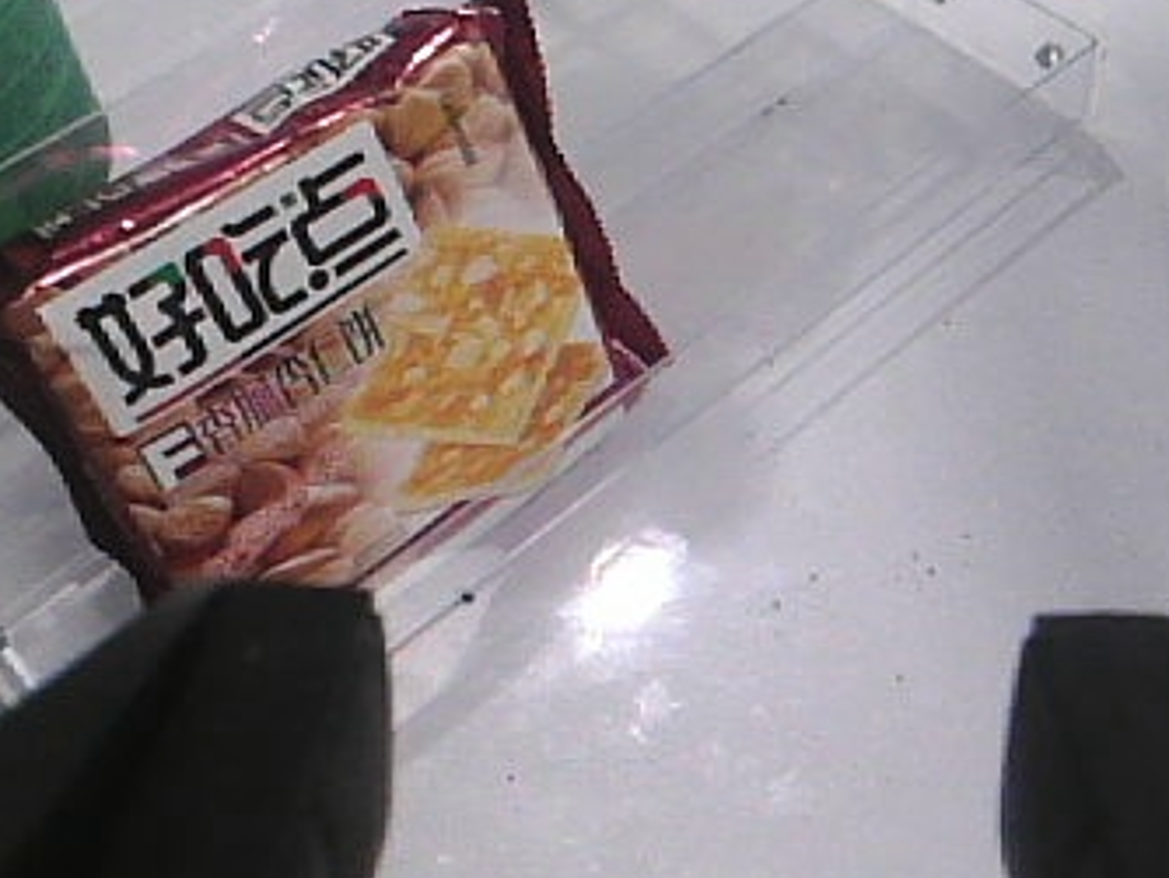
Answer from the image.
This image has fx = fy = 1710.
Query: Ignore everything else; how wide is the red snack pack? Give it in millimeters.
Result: Maybe 136 millimetres.
